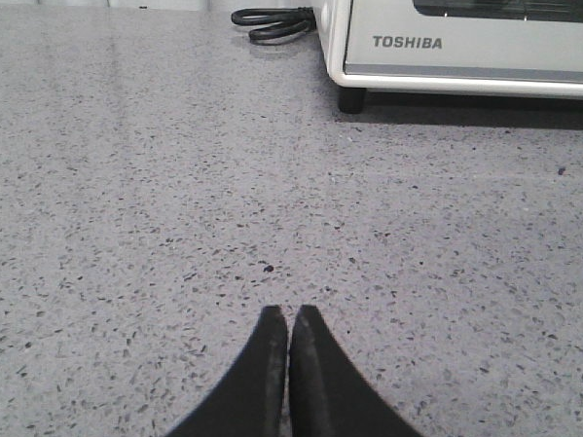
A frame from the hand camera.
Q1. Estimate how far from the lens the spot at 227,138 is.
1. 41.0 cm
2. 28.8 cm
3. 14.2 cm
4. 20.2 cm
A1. 2.

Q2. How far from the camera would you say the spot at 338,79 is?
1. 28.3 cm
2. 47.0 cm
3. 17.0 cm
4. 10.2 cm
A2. 1.

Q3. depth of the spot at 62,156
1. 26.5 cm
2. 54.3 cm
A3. 1.

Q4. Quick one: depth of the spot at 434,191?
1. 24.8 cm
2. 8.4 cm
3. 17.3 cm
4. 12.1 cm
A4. 1.

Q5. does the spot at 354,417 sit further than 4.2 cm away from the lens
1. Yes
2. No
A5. 1.

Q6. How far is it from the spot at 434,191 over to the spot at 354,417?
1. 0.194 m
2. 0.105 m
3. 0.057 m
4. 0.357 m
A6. 1.

